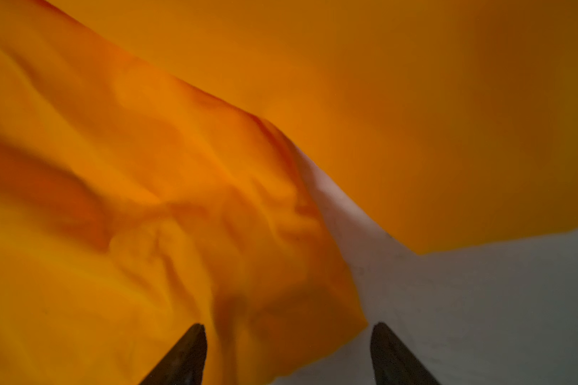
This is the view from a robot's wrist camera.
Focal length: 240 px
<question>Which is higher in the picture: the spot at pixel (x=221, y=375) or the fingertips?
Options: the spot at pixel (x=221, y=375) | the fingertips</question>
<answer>the fingertips</answer>
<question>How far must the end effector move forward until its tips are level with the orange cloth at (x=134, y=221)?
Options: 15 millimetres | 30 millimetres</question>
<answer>30 millimetres</answer>
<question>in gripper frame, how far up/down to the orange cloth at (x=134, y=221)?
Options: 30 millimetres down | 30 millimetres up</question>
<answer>30 millimetres up</answer>
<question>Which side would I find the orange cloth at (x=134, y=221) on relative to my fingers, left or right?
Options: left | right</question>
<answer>left</answer>
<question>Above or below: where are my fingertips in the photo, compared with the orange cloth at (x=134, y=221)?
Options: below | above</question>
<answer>below</answer>
